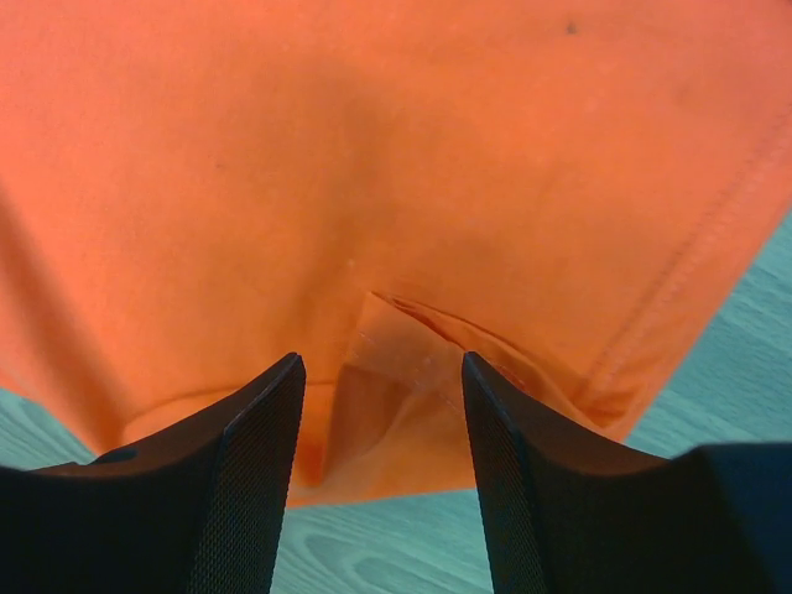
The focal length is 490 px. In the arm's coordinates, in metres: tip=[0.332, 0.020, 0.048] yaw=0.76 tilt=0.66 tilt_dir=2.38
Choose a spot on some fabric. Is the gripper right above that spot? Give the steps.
Fabric: pixel (384, 188)
Where the gripper would land: (386, 342)
Gap right in the image: about 0.000 m
Gap up in the image: about 0.052 m
Image right, in the arm's axes = (cos(yaw), sin(yaw)) = (cos(0.76), sin(0.76)) = (0.725, 0.689)
Image up, in the arm's axes = (-sin(yaw), cos(yaw)) = (-0.689, 0.725)
Move = gap right * image right + gap up * image up = 0.000 * (0.725, 0.689) + 0.052 * (-0.689, 0.725) = (-0.036, 0.038) m
Target = tip + move = (0.332, 0.020) + (-0.036, 0.038) = (0.296, 0.058) m
Length of the move = sqrt((-0.036)^2 + 0.038^2) = 0.052 m
Lined up (within 0.02 m)? 0.052 >= 0.02, so no
